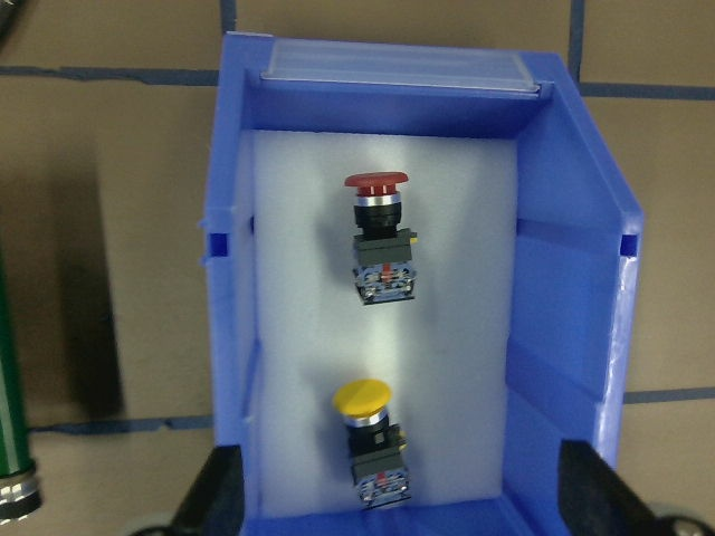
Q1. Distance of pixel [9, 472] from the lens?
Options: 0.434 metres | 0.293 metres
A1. 0.293 metres

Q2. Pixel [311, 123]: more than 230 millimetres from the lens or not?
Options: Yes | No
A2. Yes

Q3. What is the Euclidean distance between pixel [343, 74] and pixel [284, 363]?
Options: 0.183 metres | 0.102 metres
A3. 0.183 metres

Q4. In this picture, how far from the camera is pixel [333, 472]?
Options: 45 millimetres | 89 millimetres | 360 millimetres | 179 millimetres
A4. 360 millimetres

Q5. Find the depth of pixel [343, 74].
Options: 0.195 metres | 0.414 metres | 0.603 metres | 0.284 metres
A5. 0.284 metres

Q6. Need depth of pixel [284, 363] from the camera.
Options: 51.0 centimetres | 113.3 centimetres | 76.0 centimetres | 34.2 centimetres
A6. 34.2 centimetres

